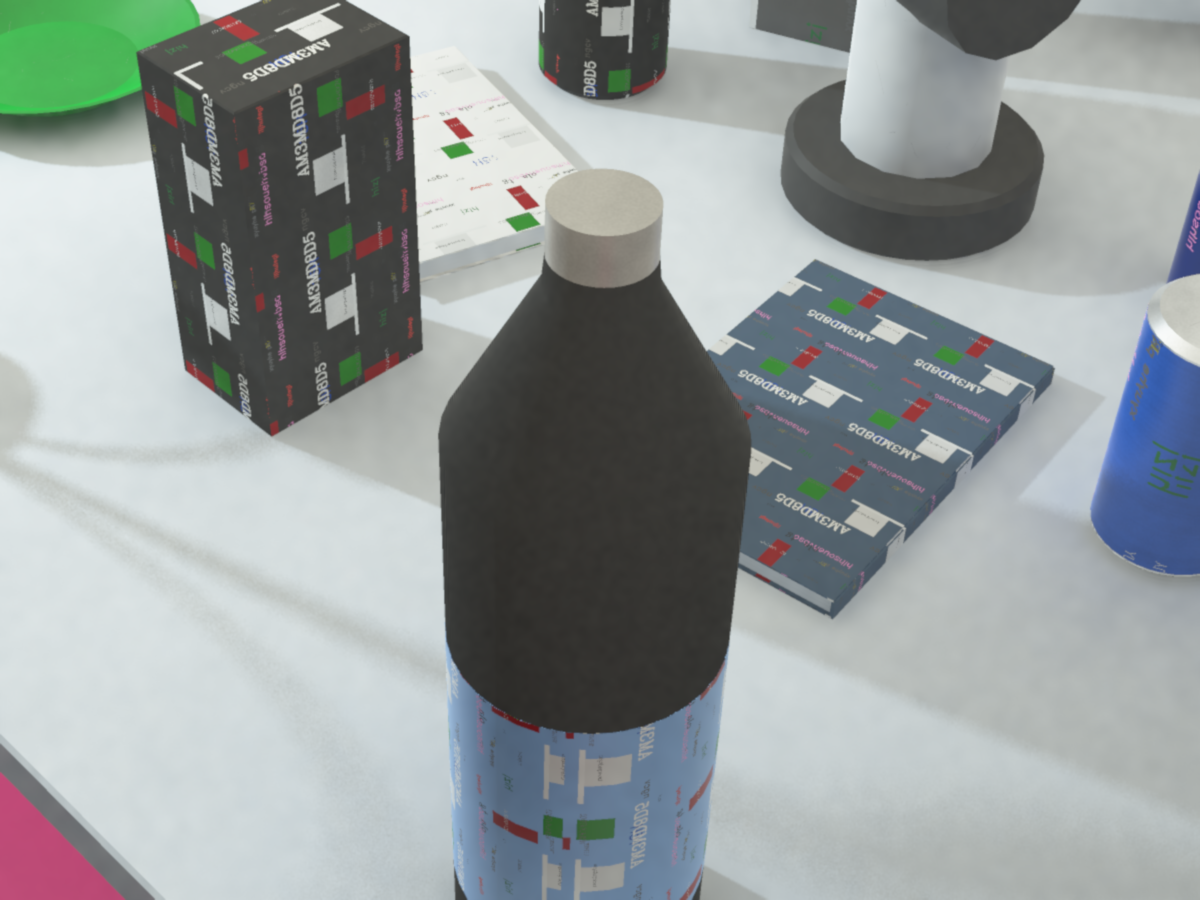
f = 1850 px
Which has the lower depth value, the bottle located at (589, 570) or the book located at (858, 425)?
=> the bottle
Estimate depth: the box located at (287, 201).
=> ~79.2 centimetres
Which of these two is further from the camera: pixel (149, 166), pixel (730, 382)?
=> pixel (149, 166)
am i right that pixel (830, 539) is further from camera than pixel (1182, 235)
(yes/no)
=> no
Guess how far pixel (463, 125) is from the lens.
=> ~104.3 centimetres
